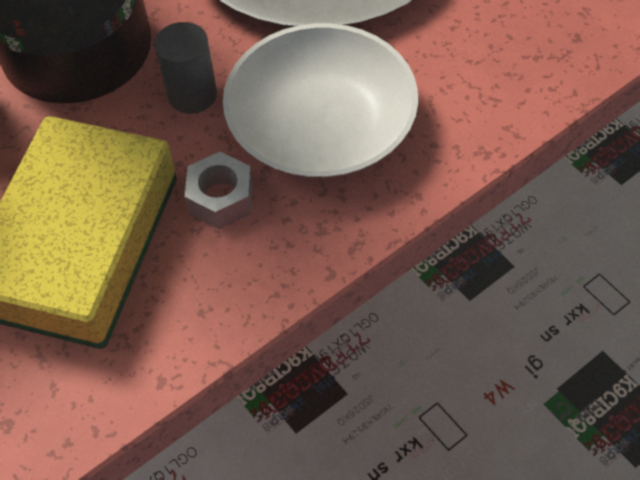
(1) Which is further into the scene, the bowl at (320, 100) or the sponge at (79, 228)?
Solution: the bowl
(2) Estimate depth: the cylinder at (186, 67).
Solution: roughly 514 mm
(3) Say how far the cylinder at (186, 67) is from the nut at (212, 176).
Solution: roughly 58 mm
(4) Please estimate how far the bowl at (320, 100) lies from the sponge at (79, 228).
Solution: roughly 153 mm
